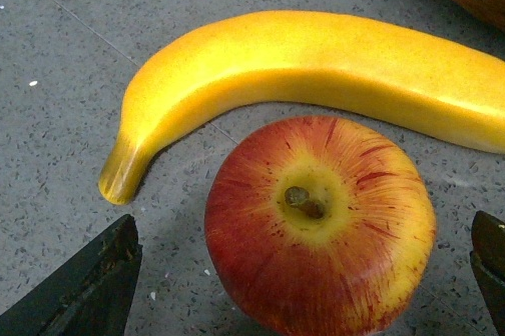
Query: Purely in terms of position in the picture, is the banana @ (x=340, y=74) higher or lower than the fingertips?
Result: The banana @ (x=340, y=74) is higher in the picture.
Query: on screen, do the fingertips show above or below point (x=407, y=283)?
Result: The fingertips appear above point (x=407, y=283) in the image.
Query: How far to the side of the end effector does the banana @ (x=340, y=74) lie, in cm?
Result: Roughly 2.4 centimeters right for the banana @ (x=340, y=74).
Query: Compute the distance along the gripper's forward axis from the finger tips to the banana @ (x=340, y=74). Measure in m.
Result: Something like 0.078 meters.
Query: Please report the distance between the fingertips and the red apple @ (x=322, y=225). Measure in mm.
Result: Around 9 millimeters to the red apple @ (x=322, y=225).
